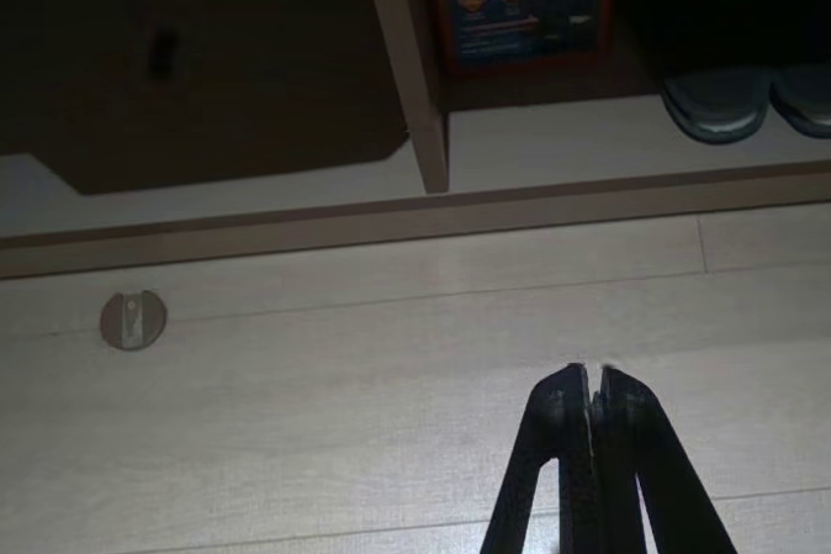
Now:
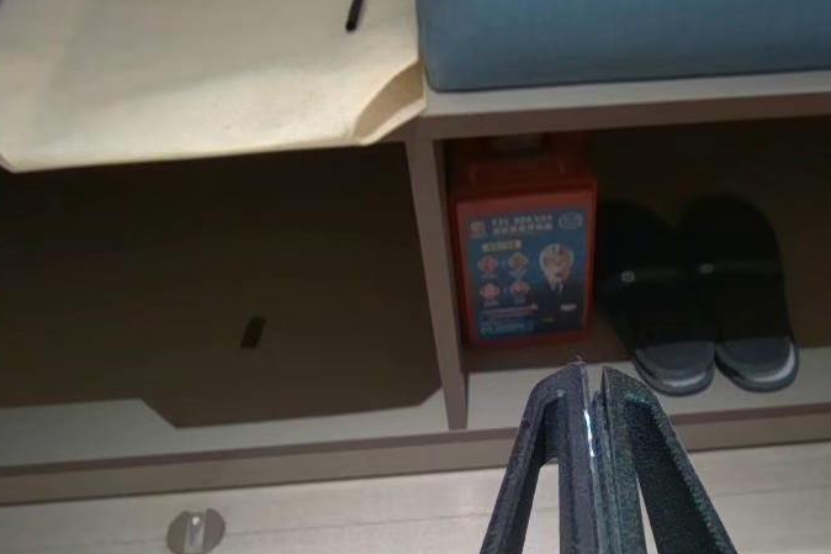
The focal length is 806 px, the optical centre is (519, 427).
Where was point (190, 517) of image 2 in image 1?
[124, 301]
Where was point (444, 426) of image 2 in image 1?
[420, 188]
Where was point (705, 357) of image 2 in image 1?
[758, 91]
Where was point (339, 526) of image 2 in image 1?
[302, 310]
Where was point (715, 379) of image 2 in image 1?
[768, 121]
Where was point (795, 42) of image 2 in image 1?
out of view
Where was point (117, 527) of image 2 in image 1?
[39, 315]
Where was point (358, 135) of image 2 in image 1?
out of view
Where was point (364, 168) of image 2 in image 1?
out of view
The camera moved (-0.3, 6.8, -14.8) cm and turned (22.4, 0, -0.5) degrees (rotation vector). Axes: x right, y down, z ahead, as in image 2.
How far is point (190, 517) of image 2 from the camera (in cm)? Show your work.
Same point in image 1: (124, 301)
Lens distortion: small
Corrected for the turn = (124, 301) rotated by (-22.4, 0, 0.5) degrees = (118, 617)
Shift in y = 617 - 517 = 100 px
Pixels from centre = 617 - 427 = 190 px
Depth = (focal length * move down - pixels from centre * move ahead) / shift = (806 * 6.8 - 190 * (-14.8)) / 100 = (5480.8 - (-2812)) / 100 = 8292.8 / 100 = 82.9 cm
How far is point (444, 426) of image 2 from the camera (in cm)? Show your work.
Same point in image 1: (420, 188)
Lens distortion: small
Corrected for the turn = (420, 188) rotated by (-22.4, 0, 0.5) degrees = (424, 509)
Shift in y = 509 - 426 = 83 px
Pixels from centre = 509 - 427 = 82 px
Depth = (focal length * move down - pixels from centre * move ahead) / shift = (806 * 6.8 - 82 * (-14.8)) / 83 = (5480.8 - (-1213.6)) / 83 = 6694.4 / 83 = 80.7 cm
